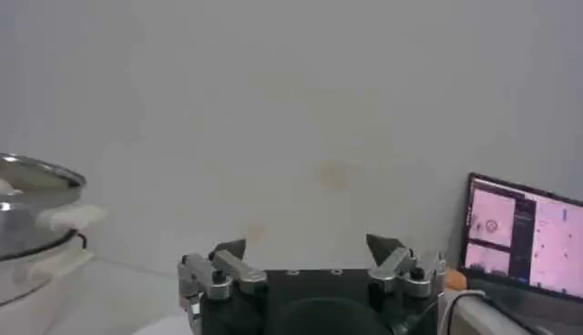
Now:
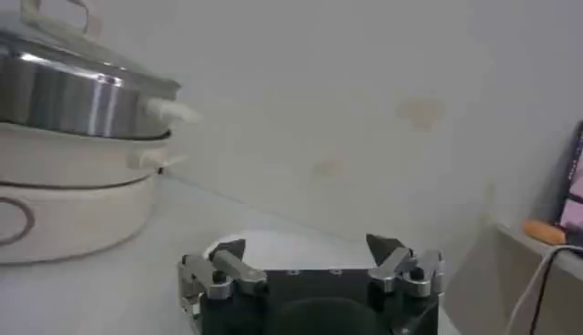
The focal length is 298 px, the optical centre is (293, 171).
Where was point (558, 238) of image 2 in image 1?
[461, 282]
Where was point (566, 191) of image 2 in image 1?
[466, 236]
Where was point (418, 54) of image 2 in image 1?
[326, 125]
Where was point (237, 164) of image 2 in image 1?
[164, 239]
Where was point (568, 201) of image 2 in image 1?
[469, 245]
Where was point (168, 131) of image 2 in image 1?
[69, 232]
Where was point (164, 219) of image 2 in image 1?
[75, 316]
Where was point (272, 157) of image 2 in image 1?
[199, 229]
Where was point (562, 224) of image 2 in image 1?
[467, 266]
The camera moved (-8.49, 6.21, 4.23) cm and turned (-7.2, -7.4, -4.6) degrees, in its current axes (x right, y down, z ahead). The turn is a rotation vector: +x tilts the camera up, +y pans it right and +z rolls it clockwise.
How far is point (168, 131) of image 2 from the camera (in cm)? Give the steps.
Same point in image 1: (69, 232)
Lens distortion: small
Without the rotation = (69, 232) rotated by (7.2, 7.4, 4.6) degrees = (124, 176)
Parallax in y = 176 - 131 = 45 px
Pixels from centre = 176 - 171 = 5 px
Depth = (focal length × move down - pixels from centre × move ahead) / parallax = (298 × 6.21 - 5 × 4.23) / 45 = (1850.58 - 21.15) / 45 = 1829.43 / 45 = 40.7 cm
